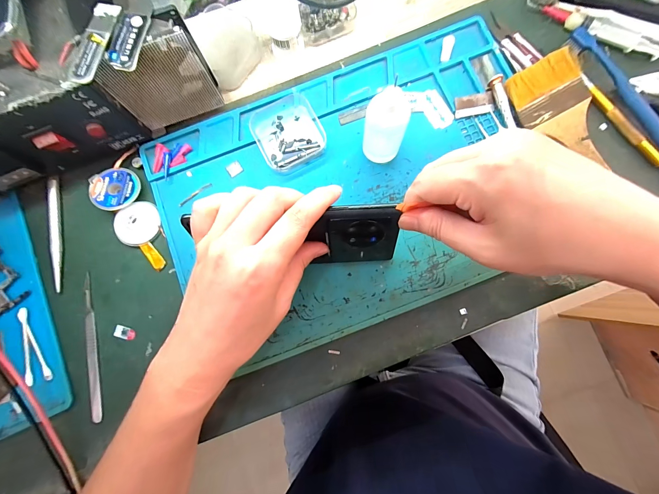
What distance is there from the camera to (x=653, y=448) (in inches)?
33.25

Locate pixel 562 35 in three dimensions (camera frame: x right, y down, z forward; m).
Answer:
(0.238, -0.216, 0.284)

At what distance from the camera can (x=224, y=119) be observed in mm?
285

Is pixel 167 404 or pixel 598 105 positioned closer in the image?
pixel 167 404

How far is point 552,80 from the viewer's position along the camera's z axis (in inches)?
10.29

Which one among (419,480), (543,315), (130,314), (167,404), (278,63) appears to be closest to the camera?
(167,404)

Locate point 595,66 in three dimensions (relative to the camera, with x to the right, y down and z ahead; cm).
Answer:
(25.9, -17.6, 27.1)

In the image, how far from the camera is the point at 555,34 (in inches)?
11.28

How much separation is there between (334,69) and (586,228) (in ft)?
0.877

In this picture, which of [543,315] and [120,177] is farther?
[543,315]

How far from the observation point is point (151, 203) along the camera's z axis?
27.9 cm

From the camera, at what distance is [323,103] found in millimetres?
283

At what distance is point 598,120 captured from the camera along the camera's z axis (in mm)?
271

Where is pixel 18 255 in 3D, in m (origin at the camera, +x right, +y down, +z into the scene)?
(-0.307, 0.008, 0.275)

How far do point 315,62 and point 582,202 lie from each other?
0.916 ft

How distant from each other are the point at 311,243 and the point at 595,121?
0.303 m

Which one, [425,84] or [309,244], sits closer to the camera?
[309,244]

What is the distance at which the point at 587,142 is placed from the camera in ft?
0.837

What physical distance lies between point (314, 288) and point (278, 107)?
185 mm

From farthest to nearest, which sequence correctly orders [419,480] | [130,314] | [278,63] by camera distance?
[278,63] → [130,314] → [419,480]

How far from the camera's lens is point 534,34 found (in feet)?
0.940

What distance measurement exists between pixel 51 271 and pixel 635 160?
22.61 inches

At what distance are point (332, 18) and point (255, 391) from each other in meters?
0.381
